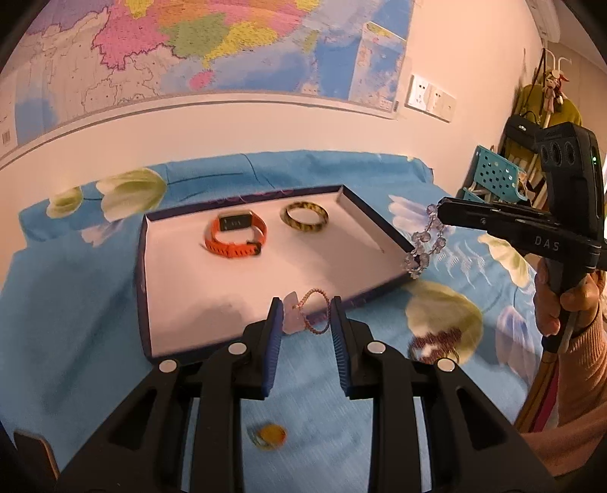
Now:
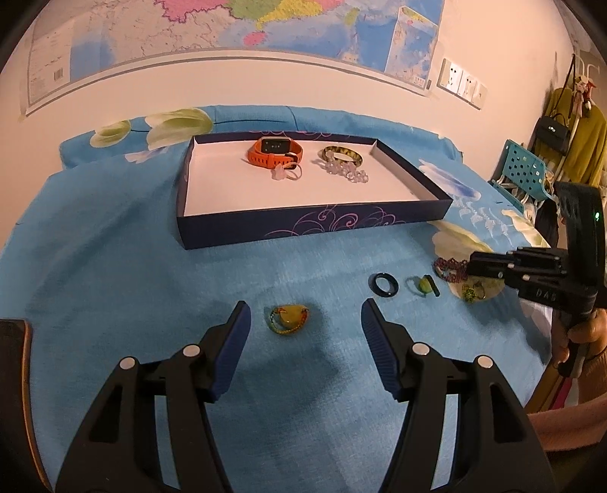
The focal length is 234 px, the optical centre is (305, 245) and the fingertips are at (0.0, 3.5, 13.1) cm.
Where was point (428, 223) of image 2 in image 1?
[401, 290]
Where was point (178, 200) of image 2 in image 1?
[141, 329]
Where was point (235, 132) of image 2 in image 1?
[189, 204]
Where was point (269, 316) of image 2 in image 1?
[252, 435]
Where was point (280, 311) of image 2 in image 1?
[261, 433]
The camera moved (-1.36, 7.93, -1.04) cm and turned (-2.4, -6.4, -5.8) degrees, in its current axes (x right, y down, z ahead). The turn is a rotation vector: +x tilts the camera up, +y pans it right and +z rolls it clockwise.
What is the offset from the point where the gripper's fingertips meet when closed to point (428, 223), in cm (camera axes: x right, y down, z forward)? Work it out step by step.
Match in image 1: (401, 290)
Lens distortion: too large to triangulate
Estimated depth ≈ 25.0 cm
Right of the camera ≈ 14.6 cm
Down from the camera ≈ -2.5 cm
From the fingertips = (right, down, depth) - fingertips = (14.6, -2.5, 25.0) - (0.0, 3.5, 13.1) = (14.6, -6.0, 11.9) cm
If I closed now, would that point be between the fingertips? no
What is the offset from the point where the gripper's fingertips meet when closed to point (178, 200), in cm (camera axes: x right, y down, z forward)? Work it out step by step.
Match in image 1: (141, 329)
Lens distortion: too large to triangulate
Estimated depth ≈ 15.8 cm
Right of the camera ≈ -9.7 cm
Down from the camera ≈ -3.4 cm
From the fingertips = (right, down, depth) - fingertips = (-9.7, -3.4, 15.8) - (0.0, 3.5, 13.1) = (-9.7, -6.9, 2.7) cm
If I closed now, would that point be between the fingertips? no
